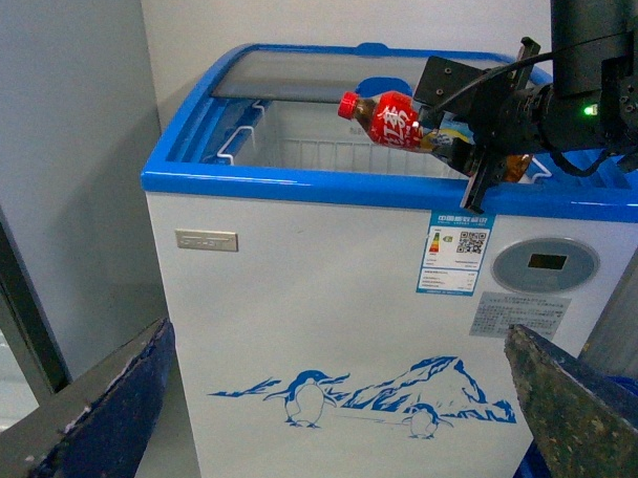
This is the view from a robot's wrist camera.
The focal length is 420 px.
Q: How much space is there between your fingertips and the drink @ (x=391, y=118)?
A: ~12.1 inches
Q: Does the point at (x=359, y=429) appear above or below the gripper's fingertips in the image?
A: below
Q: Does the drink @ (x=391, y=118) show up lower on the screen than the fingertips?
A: no
